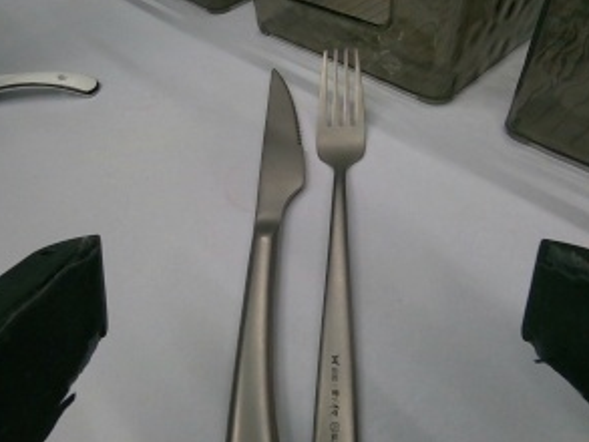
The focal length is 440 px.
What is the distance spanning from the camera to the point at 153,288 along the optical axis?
171 mm

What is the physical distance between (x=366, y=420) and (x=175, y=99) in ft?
0.667

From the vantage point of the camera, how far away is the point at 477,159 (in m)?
0.199

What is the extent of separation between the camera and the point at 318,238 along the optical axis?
180mm

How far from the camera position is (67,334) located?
0.227 ft

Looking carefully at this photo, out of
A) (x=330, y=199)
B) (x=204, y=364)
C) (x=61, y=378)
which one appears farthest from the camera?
(x=330, y=199)

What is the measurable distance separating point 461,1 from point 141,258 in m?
0.177

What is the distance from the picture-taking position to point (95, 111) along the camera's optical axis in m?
0.259

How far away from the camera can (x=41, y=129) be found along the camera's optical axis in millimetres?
252

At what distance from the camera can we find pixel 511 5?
0.221 metres

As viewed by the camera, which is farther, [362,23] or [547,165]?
[362,23]

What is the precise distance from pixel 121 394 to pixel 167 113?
0.160 meters

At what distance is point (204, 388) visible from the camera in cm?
14.4

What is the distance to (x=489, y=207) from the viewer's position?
7.10 inches

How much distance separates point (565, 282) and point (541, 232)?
0.103m

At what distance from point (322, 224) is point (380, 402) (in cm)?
7.4

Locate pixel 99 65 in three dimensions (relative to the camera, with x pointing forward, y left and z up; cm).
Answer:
(29.5, 13.6, 10.9)

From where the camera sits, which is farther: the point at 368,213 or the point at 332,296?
the point at 368,213

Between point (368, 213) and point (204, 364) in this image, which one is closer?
point (204, 364)

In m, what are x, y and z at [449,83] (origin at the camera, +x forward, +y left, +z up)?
(0.220, -0.076, 0.068)

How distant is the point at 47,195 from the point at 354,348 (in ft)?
0.553

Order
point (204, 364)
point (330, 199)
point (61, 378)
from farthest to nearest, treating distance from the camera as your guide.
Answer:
point (330, 199), point (204, 364), point (61, 378)

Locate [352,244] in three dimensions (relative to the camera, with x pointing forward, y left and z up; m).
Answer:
(0.176, -0.023, -0.009)
